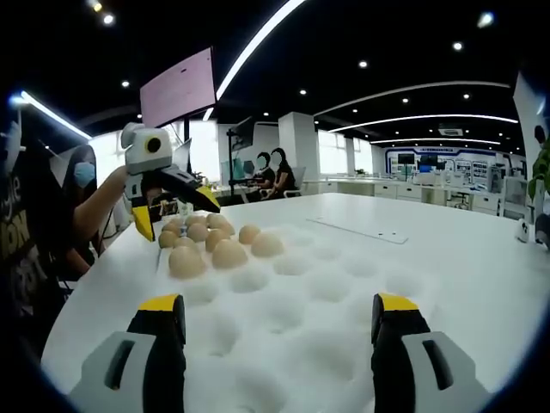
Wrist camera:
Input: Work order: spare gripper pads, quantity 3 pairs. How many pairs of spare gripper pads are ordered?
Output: The work order lists 3 pairs of spare gripper pads.
Input: depth of the eggs @ <229, 253>
I need it in centimeters. Round it. Answer in a sentence.
Output: The eggs @ <229, 253> sit about 20 cm away.
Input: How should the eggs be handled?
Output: Grip them gently so the shells don't crack.
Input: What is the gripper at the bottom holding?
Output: Nothing
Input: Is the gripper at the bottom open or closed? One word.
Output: Open
